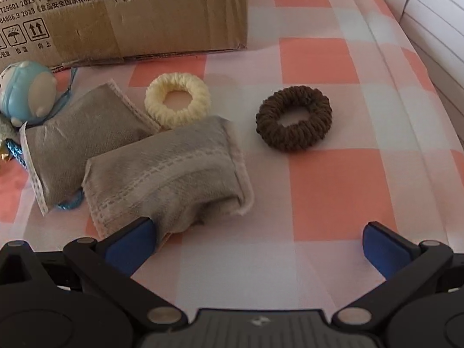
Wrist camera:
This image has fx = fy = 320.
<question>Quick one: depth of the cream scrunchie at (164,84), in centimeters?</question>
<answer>20.7 centimeters</answer>
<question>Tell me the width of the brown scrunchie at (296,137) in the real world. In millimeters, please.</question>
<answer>44 millimeters</answer>
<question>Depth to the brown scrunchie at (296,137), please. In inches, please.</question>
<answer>7.0 inches</answer>
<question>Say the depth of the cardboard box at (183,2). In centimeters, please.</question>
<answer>19.6 centimeters</answer>
